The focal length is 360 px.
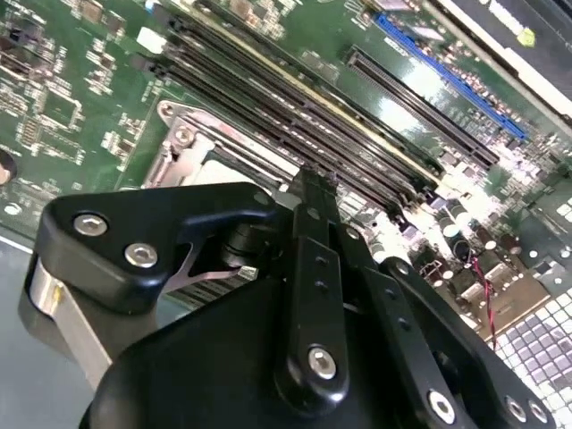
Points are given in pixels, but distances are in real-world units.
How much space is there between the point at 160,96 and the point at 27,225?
120 mm

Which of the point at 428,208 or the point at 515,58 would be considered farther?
the point at 428,208

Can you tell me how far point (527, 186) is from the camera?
0.19 m

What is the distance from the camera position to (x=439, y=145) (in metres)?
0.18

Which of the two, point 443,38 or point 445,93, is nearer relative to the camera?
point 443,38

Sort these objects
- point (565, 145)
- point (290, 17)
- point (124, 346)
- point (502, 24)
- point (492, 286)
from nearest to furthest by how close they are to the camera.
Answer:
1. point (124, 346)
2. point (502, 24)
3. point (290, 17)
4. point (565, 145)
5. point (492, 286)

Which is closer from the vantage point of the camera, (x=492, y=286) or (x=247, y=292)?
(x=247, y=292)

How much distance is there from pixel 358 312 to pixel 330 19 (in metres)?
0.12

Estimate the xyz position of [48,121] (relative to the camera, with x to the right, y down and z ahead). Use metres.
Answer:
(-0.117, -0.046, 0.175)

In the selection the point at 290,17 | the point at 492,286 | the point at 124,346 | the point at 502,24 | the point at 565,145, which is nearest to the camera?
the point at 124,346

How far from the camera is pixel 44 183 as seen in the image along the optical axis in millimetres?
193

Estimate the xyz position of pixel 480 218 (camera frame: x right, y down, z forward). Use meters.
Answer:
(0.110, 0.003, 0.199)

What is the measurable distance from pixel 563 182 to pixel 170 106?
0.20m

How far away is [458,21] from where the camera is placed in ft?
0.29

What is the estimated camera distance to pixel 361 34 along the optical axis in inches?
5.98

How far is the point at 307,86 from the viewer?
0.16m

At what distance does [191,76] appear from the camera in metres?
0.16

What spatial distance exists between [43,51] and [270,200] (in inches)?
5.17

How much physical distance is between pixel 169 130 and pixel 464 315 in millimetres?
191

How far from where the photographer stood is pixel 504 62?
0.09 metres

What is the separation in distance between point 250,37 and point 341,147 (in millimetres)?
66

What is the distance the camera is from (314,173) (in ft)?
0.50

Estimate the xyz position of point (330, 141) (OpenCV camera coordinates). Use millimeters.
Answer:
(22, -35, 173)
